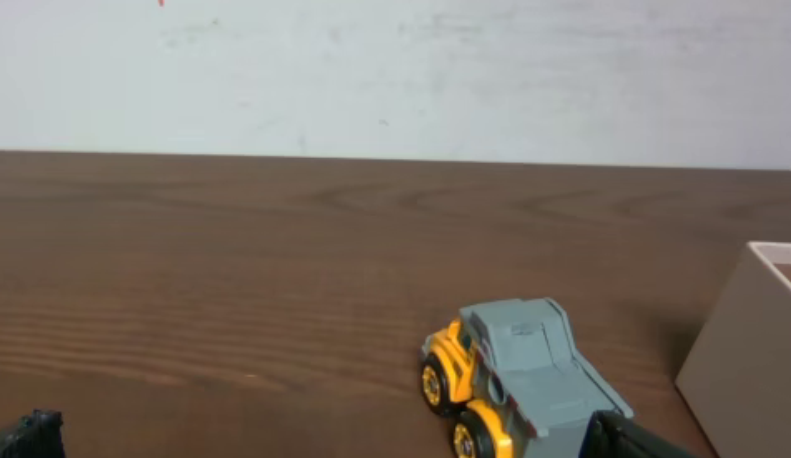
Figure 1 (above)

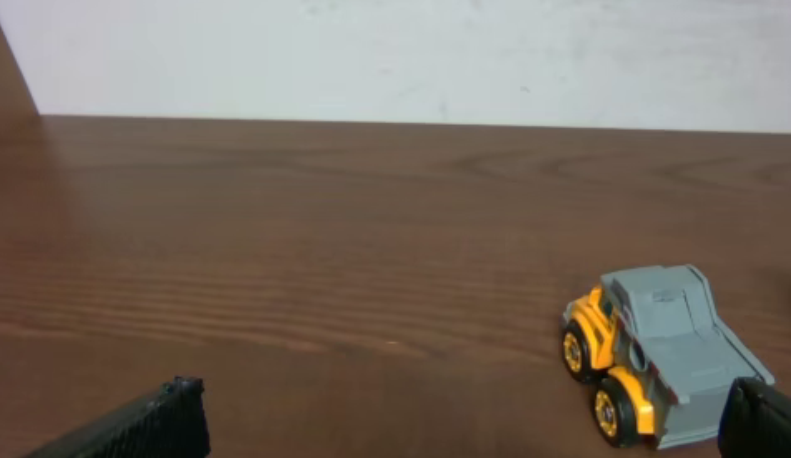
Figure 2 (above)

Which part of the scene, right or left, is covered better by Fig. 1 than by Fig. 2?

Right.

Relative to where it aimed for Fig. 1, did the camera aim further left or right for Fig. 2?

Left.

